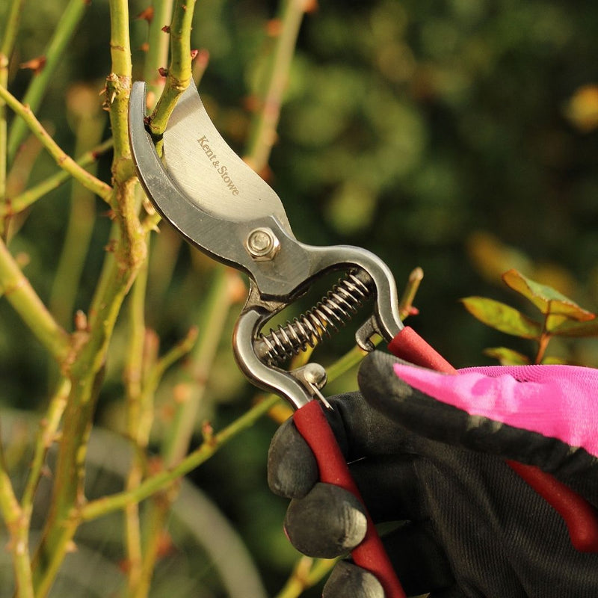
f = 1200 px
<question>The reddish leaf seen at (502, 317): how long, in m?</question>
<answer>around 0.03m</answer>
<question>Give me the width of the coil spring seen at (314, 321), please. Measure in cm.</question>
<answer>Around 1cm, I'd say.</answer>
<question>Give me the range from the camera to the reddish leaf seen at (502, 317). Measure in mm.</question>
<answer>Maybe 414mm.</answer>
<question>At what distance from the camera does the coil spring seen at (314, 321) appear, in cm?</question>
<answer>38cm from the camera.</answer>
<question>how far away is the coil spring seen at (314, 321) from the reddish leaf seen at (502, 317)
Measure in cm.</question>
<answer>About 8cm apart.</answer>
